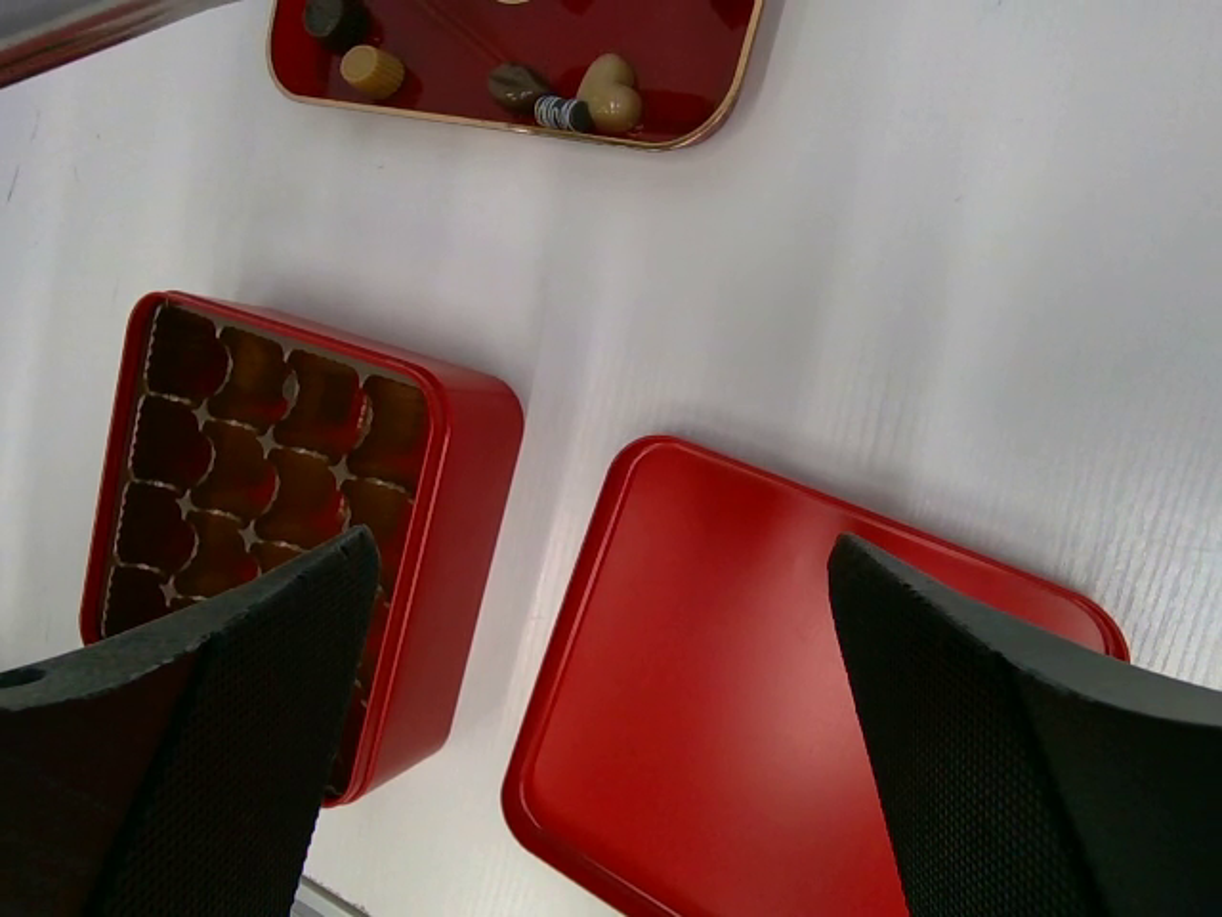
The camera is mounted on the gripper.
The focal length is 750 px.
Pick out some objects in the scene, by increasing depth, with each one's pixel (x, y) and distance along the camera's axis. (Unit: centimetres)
- red tray: [688, 56]; 28.7 cm
- red tray: [690, 744]; 29.4 cm
- wooden acorn: [514, 86]; 30.7 cm
- cork stopper: [377, 73]; 33.2 cm
- red box with dividers: [241, 440]; 33.2 cm

